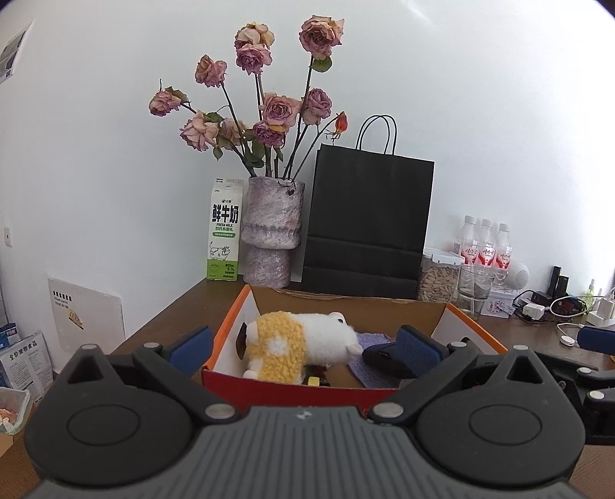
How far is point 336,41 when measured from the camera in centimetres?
36.4

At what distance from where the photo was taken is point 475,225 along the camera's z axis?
658 millimetres

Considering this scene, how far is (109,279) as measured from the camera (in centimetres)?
77.2

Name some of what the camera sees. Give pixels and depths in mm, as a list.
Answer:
- plush toy [296,346]: 266 mm

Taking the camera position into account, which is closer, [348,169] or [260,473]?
[260,473]

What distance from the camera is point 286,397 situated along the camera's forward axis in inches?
8.07

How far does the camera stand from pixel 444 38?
1.883ft

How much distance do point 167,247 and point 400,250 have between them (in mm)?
606

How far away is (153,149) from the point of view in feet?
2.26

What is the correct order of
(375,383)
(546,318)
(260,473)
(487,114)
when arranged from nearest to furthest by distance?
1. (260,473)
2. (375,383)
3. (546,318)
4. (487,114)

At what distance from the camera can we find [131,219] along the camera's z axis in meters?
0.73

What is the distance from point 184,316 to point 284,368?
264 millimetres

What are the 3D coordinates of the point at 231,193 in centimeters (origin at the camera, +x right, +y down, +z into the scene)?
(-16.4, -14.2, 61.3)

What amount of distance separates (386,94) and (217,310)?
64.0cm

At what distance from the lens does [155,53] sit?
62.2 centimetres

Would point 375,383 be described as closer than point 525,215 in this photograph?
Yes

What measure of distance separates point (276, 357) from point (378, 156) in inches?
19.04

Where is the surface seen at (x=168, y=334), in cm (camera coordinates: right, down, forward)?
(-20.0, 11.3, 37.8)
